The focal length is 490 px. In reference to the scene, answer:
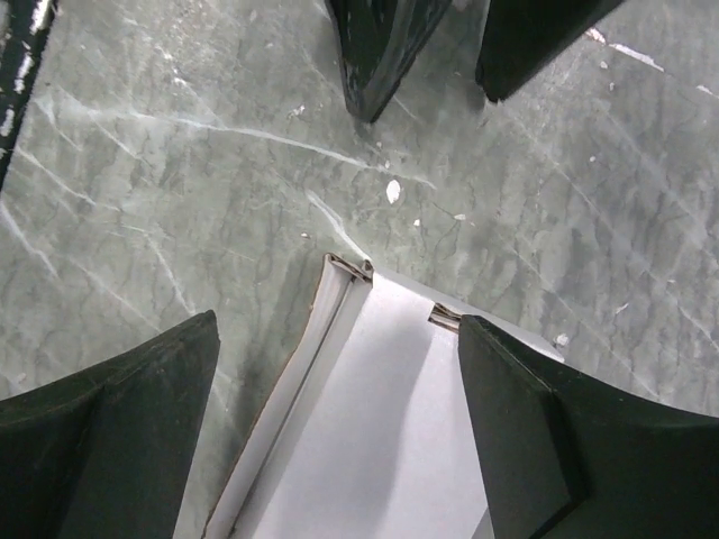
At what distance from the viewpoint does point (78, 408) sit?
8.0 cm

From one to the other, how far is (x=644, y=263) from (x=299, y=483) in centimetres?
16.5

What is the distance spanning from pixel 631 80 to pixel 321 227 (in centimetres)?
13.6

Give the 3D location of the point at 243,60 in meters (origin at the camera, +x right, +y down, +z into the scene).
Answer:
(-0.042, -0.076, 0.176)

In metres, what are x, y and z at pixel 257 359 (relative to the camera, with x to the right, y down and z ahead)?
(-0.040, 0.036, 0.192)

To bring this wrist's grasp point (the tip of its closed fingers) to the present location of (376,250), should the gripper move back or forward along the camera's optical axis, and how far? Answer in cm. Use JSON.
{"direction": "forward", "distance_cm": 4.2}

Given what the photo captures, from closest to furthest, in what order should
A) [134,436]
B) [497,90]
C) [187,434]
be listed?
[134,436]
[187,434]
[497,90]

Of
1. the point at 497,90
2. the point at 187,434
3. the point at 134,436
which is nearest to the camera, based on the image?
the point at 134,436

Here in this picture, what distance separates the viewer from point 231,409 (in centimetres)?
19.4

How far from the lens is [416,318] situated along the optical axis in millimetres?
168

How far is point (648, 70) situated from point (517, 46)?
70mm

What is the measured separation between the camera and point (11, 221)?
175 mm

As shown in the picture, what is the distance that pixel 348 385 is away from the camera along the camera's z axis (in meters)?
0.17

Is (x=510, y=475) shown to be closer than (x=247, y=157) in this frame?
Yes

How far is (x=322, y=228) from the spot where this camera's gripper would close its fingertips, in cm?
5.2

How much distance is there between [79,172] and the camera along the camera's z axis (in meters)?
0.17

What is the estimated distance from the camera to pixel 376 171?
18.7 cm

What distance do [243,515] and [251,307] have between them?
3.20 inches

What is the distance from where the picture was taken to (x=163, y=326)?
18.6 centimetres

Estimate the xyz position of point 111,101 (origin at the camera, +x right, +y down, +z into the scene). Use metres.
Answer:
(-0.089, -0.060, 0.173)

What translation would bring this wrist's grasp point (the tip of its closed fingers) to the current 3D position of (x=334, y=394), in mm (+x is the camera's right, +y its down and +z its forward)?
(-2, 26, 20)

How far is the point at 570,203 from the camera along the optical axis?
197 millimetres

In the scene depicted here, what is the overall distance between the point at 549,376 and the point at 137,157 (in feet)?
0.51

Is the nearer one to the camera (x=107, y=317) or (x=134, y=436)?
(x=134, y=436)

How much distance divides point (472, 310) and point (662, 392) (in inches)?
3.90

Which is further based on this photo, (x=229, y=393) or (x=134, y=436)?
(x=229, y=393)

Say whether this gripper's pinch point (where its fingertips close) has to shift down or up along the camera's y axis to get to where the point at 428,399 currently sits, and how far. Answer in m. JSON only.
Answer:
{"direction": "down", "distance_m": 0.028}
